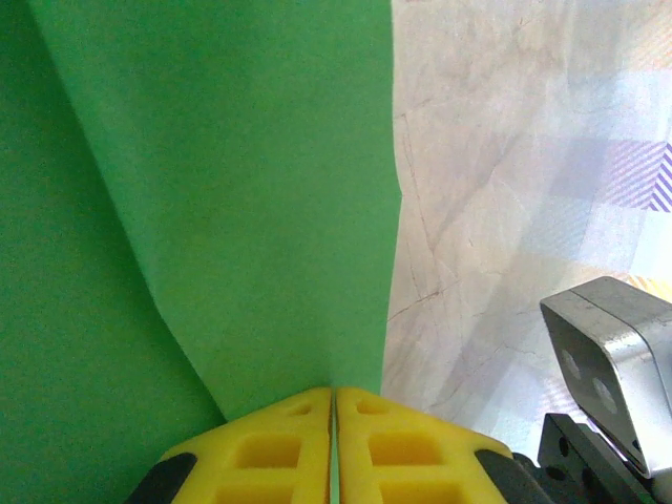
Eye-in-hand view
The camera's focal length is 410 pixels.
Is it the case that the spot at (596,480) lies farther from the camera than the spot at (410,161)? Write 1 for yes and 0 for no.
=> 1
farther from camera: the spot at (530,32) or the spot at (355,302)?
=> spot at (530,32)
Compute the norm of the vector from the spot at (521,296) to the spot at (530,32). Answer in centimetres. Just the number.
=> 11.4
Report the depth value at the spot at (521,296). Answer in centimetres. Just the number.
=> 19.5
What's the camera's distance to the spot at (298,57)? Answer in centimetres. Just the number.
=> 6.5
depth from camera for the spot at (482,187)
Answer in centimetres. Just the number.
=> 13.5
Length of the straight line joining the spot at (596,480) and the spot at (482,187)? Answer in centimetres. Just the number.
=> 10.2
